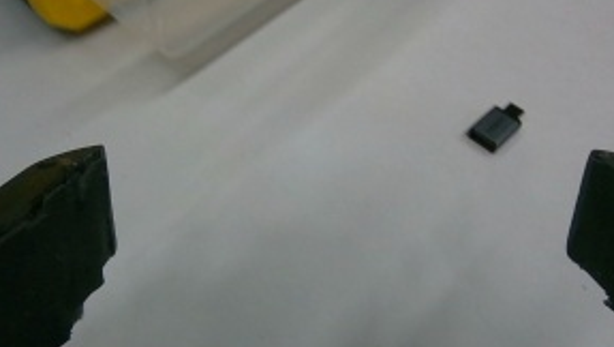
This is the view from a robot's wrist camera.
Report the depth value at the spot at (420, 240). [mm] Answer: About 178 millimeters
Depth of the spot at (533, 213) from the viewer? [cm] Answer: About 18.3 centimeters
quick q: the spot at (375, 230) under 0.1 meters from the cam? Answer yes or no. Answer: No
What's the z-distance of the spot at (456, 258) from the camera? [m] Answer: About 0.174 meters
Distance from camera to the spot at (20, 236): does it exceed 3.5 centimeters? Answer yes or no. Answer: Yes
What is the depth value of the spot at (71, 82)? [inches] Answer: About 9.0 inches
